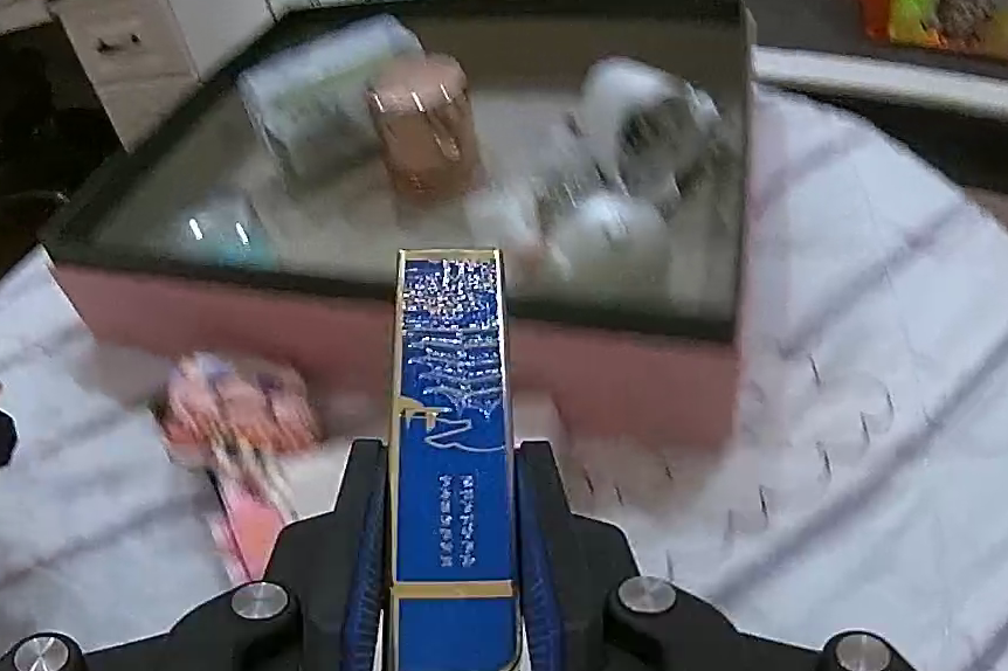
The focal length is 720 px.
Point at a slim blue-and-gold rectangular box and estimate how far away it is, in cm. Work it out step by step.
Location: (451, 477)
Edges: (388, 471), (513, 471)
Span in the image = 513 − 388 = 125 px
Physical span ≈ 1.8 cm
Distance = focal length × physical span / span in the image = 720 × 1.8 / 125 = 10.4 cm
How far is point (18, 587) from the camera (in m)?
0.216
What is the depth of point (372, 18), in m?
0.414
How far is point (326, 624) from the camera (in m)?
0.074
